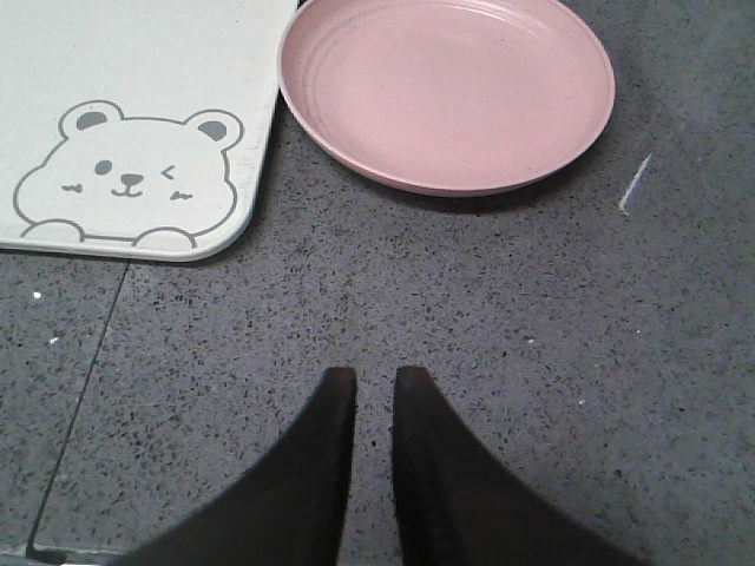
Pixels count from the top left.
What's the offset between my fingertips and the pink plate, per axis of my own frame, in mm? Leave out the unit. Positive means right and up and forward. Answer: (+40, +38, +276)
